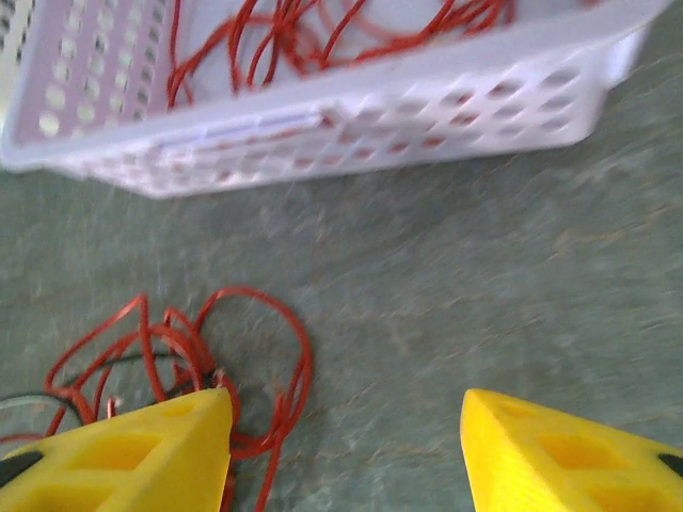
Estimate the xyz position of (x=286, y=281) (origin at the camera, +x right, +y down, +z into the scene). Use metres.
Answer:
(-0.029, 0.014, 0.208)

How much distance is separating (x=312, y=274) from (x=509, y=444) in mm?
143

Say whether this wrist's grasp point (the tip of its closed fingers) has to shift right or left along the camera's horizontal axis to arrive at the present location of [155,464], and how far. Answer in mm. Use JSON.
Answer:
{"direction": "left", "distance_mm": 29}

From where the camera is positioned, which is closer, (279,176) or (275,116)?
(275,116)

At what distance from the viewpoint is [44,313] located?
28.0cm

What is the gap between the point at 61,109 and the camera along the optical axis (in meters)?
0.208

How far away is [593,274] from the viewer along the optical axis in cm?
15.4

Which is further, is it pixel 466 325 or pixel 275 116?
pixel 466 325

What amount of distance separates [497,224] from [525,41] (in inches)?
3.36

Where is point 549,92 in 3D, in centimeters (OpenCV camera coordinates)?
(6.1, -4.8, 12.5)

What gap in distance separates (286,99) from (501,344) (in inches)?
4.67

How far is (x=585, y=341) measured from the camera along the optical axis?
15.0cm

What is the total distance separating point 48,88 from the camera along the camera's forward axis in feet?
0.667

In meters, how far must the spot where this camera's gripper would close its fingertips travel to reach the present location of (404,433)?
0.087

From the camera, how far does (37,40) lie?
201mm

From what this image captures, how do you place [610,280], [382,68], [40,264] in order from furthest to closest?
[40,264] > [610,280] > [382,68]

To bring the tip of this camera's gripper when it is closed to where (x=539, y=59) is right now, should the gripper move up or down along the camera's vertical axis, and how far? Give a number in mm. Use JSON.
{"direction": "up", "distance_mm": 82}

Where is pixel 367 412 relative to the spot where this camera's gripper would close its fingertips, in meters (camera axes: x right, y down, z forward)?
(0.009, 0.033, 0.083)

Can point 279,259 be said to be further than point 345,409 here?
Yes

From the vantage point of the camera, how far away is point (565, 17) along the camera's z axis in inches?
3.76

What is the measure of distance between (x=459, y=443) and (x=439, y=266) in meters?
0.070

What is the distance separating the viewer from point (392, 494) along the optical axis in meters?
0.165

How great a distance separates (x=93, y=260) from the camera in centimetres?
27.2

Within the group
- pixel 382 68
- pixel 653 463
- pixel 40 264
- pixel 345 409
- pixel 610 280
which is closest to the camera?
pixel 653 463

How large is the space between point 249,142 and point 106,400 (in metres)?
0.180

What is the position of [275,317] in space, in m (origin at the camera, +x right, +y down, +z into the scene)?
(-0.034, 0.032, 0.205)

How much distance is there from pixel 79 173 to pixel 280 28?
13.3 centimetres
